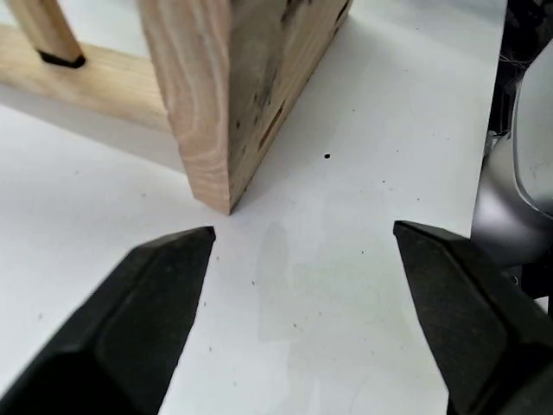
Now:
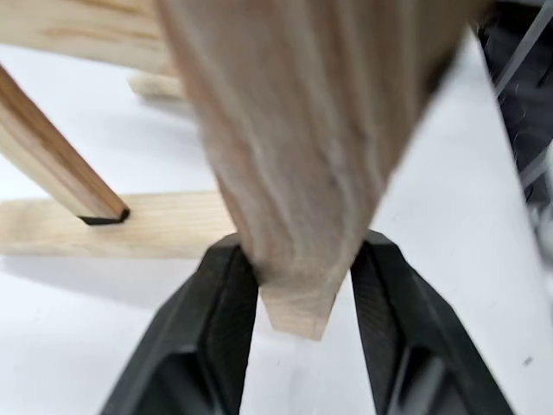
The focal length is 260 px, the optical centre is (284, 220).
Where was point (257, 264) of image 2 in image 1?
moved
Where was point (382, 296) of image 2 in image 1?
on the gripper
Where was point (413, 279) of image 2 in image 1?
on the gripper
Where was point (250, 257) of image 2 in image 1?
moved
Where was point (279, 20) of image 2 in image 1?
out of view
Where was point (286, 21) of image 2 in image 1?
out of view
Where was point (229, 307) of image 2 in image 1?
on the gripper
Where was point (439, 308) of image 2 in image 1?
on the gripper
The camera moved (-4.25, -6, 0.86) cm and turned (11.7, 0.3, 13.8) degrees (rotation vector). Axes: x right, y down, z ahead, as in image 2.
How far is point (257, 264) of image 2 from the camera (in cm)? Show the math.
Same point in image 1: it moved, so can't triangulate
Depth by eye ≈ 7.4 cm
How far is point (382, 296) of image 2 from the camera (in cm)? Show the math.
Same point in image 1: it moves with the camera, so can't triangulate
Depth by eye ≈ 6.0 cm
